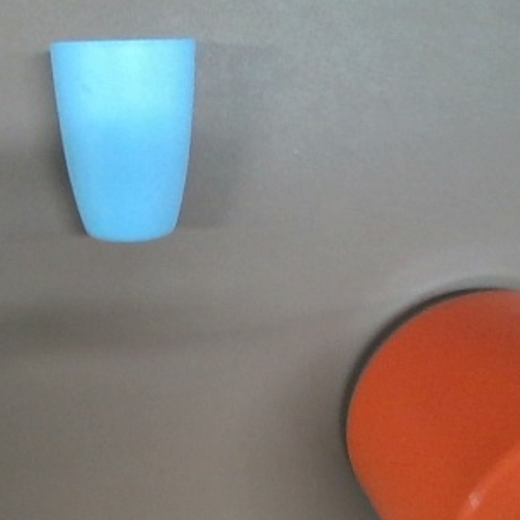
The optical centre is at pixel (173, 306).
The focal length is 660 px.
Q1. How many millimeters is the cup from the camera along each axis? The axes are x right, y up, z backward; give signed x, y, z.
A1. [-25, 86, -338]

